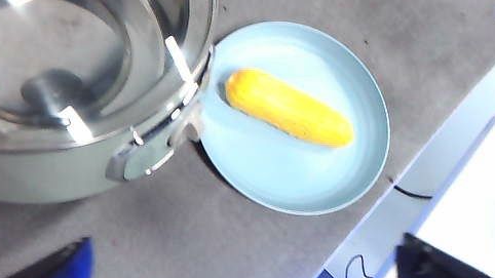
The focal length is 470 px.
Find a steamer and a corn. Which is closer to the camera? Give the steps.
Steamer: pixel (24, 171), depth ≈ 28.1 cm
Corn: pixel (289, 108), depth ≈ 42.8 cm
Comparison: 28.1 < 42.8
Answer: steamer
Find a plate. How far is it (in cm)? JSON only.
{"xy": [259, 171], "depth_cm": 43.2}
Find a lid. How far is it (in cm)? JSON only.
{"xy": [65, 44], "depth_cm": 38.1}
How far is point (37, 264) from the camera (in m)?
0.097
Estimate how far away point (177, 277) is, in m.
0.387
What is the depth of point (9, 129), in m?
0.263
